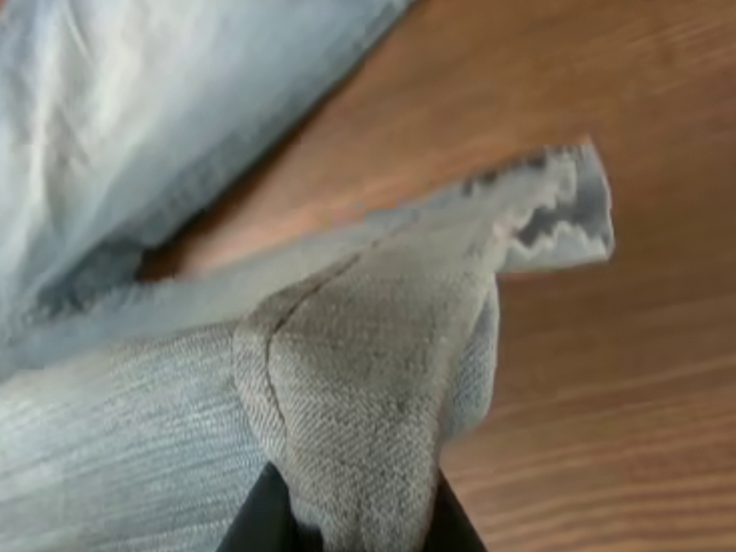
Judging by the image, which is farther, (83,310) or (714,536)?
(83,310)

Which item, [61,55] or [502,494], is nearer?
[502,494]

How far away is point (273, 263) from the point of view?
36.1 centimetres

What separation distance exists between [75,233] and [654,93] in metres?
0.342

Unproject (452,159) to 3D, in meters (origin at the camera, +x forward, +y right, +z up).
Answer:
(0.326, 0.042, 0.059)

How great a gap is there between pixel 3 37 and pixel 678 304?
1.450 feet

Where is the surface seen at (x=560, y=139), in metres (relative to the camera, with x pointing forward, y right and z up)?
(0.305, 0.091, 0.065)

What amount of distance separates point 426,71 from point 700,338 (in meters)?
0.181

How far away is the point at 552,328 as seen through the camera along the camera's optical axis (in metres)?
0.313

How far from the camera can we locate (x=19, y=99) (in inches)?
16.45

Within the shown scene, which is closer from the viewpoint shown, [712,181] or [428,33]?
[712,181]

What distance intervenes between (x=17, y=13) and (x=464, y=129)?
0.315 m

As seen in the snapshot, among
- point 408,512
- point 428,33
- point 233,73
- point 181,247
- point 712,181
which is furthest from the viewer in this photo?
point 181,247

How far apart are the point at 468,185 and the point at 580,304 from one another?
77 millimetres

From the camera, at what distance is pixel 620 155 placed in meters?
0.296

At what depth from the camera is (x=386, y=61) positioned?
1.104ft

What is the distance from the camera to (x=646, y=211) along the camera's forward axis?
29.3 centimetres

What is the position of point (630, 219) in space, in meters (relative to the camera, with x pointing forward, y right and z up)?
(0.296, 0.120, 0.026)

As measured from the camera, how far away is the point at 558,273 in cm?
31.1

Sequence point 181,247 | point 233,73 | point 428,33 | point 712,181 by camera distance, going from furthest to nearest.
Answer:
point 181,247 → point 233,73 → point 428,33 → point 712,181

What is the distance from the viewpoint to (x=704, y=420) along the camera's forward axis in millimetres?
290

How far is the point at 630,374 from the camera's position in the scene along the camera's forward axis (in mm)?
300

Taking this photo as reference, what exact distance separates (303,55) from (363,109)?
0.046 metres
